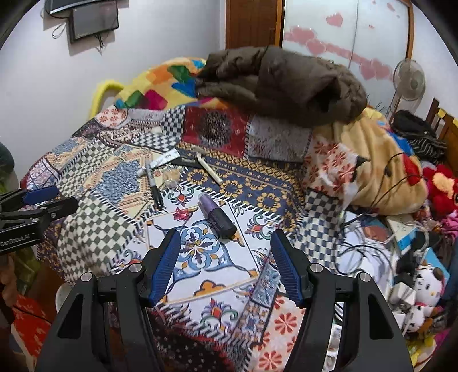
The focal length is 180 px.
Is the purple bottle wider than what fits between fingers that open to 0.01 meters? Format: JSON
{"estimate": true}
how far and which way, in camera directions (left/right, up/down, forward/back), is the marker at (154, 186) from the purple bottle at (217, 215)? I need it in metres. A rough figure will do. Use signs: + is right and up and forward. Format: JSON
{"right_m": -0.12, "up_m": 0.04, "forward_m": 0.06}
